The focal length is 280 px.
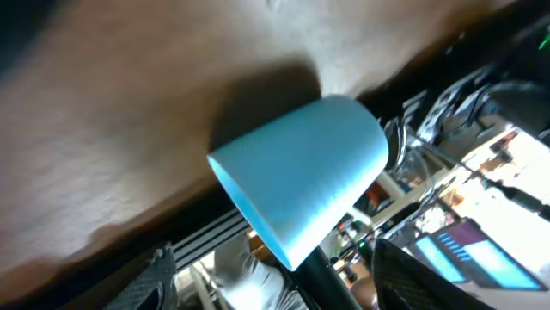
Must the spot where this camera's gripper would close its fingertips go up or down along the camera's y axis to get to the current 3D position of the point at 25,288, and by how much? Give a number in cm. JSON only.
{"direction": "down", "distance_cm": 4.5}

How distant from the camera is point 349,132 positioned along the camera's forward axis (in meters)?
0.137

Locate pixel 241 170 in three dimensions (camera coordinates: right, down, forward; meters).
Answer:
(-0.015, 0.007, 0.122)

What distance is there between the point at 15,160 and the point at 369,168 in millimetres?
147

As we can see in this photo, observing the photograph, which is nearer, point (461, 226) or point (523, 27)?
point (523, 27)

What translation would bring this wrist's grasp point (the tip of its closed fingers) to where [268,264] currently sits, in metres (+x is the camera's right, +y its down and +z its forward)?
(-0.025, 0.360, 0.912)

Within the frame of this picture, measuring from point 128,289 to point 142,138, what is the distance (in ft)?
0.239

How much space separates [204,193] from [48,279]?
0.106m

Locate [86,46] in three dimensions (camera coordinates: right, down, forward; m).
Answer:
(-0.057, -0.033, 0.083)

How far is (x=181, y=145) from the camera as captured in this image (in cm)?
14.1

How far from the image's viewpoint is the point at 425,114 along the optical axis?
23.8cm

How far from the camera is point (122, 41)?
0.087 metres

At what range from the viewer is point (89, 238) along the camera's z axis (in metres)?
0.160

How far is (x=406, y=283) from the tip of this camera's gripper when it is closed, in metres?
0.042

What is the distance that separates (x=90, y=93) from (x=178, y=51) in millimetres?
33

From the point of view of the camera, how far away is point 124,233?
0.176m

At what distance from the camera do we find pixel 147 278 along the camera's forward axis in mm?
76

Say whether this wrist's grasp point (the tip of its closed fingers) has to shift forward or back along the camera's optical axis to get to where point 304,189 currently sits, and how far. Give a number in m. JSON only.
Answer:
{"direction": "forward", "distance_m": 0.026}

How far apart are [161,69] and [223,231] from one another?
0.141 metres

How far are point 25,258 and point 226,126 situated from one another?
125 mm

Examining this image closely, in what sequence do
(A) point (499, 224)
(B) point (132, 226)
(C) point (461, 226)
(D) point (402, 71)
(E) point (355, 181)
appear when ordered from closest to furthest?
(E) point (355, 181)
(B) point (132, 226)
(D) point (402, 71)
(C) point (461, 226)
(A) point (499, 224)

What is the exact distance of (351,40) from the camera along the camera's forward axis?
0.492 feet

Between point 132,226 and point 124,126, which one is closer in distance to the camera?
point 124,126

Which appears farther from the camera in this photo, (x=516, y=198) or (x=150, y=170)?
(x=516, y=198)

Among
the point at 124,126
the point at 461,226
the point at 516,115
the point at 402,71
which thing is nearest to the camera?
the point at 124,126

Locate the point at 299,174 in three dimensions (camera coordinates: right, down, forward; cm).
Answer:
(1.0, 0.8, 12.2)

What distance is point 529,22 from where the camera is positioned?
227mm
